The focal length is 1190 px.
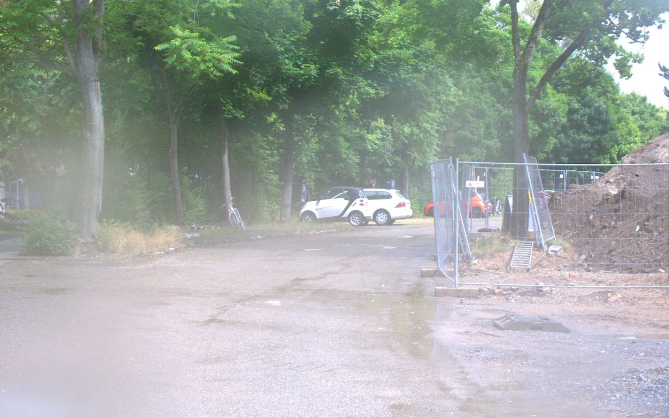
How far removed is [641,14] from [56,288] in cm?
1151

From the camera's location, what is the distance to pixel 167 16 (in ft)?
85.0

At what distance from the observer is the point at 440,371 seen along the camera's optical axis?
11.1 metres

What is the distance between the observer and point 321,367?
1121 centimetres

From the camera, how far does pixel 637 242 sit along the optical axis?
81.2 ft

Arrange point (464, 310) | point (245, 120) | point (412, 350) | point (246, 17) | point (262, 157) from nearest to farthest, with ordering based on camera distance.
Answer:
point (412, 350)
point (464, 310)
point (246, 17)
point (245, 120)
point (262, 157)

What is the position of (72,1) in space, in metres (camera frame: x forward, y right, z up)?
(25.16, -5.47, 4.25)

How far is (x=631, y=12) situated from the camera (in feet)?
73.8

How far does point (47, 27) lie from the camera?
947 inches

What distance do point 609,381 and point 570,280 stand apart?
9.36 metres

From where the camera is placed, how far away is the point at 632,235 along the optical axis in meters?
26.2

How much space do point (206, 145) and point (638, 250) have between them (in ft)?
69.3

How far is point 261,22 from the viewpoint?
93.7ft

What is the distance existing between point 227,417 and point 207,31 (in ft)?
58.6

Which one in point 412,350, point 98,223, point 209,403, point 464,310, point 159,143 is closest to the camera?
point 209,403

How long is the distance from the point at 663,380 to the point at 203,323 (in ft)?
19.8

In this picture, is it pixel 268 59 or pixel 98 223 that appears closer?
pixel 98 223

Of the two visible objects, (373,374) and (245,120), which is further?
(245,120)

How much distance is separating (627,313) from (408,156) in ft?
155

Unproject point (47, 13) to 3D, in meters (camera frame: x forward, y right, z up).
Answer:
(24.62, -5.87, 3.93)

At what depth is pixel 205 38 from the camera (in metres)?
27.2

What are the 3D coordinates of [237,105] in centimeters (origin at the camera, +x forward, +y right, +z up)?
(3373, -268, 280)
